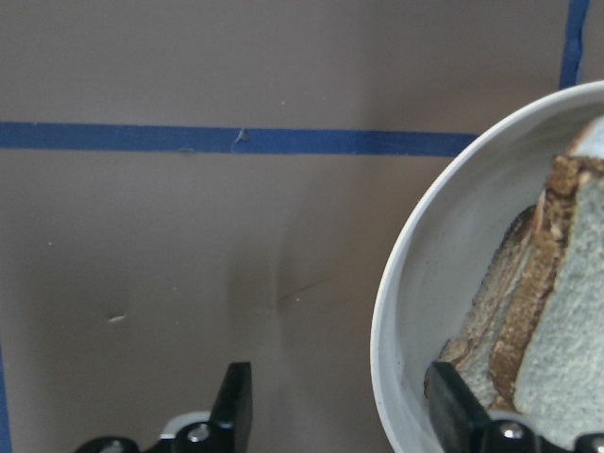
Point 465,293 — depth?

roughly 18.1 centimeters

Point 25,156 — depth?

roughly 16.1 centimeters

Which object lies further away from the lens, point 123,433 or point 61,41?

point 123,433

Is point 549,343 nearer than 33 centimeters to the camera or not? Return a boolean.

true

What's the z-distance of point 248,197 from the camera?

roughly 17.0 centimeters

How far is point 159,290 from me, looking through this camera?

roughly 17.4 centimeters

